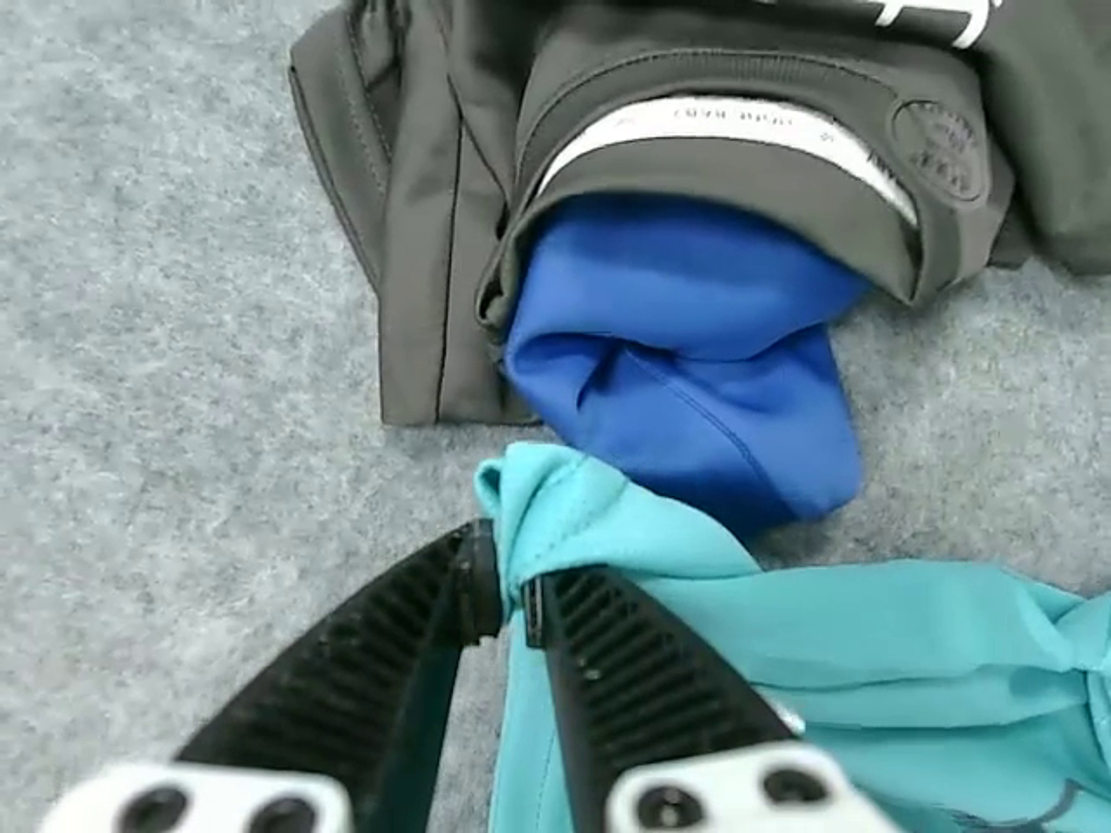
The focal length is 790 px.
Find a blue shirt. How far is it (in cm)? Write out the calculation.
Pixel: (695, 347)
Endpoints: (530, 256), (853, 433)
Size in the image = sqrt((853 - 530)**2 + (433 - 256)**2) = 368 px
True size ~ 9.5 cm
Distance = focal length * true size / size in the image = 790 * 9.5 / 368 = 20.4 cm
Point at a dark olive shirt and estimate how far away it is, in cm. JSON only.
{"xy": [695, 103], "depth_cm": 18.0}
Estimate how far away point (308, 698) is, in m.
0.089
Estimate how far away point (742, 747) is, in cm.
8.3
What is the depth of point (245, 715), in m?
0.086
